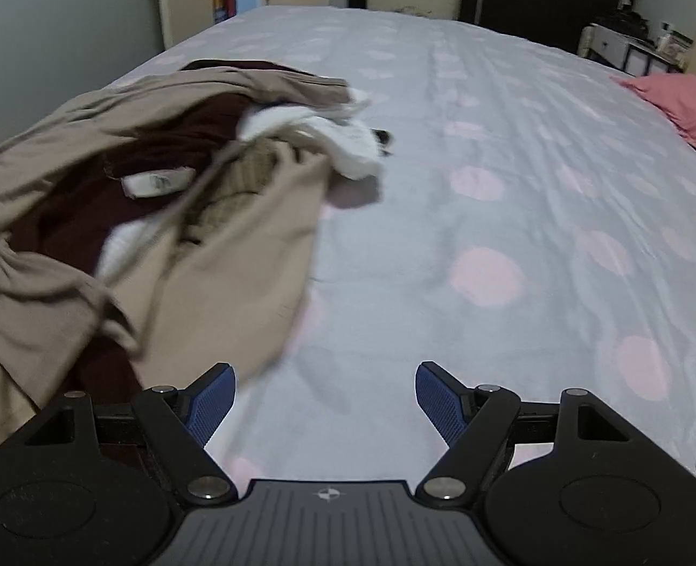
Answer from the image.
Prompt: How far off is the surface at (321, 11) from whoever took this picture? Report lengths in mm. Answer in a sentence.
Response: The surface at (321, 11) is at a depth of 1182 millimetres.

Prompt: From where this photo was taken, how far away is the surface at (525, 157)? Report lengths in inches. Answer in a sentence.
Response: The surface at (525, 157) lies at roughly 20.0 inches from the camera.

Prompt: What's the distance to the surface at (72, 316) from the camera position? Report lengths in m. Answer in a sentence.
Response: The depth of the surface at (72, 316) is 0.185 metres.

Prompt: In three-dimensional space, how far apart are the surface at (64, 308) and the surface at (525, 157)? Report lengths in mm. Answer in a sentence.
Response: The segment joining the surface at (64, 308) and the surface at (525, 157) has a length of 555 millimetres.

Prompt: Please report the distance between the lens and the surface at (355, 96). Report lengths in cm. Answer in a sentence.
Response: In camera coordinates, the surface at (355, 96) has a depth of 46.1 centimetres.

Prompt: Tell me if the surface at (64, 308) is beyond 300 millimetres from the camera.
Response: no

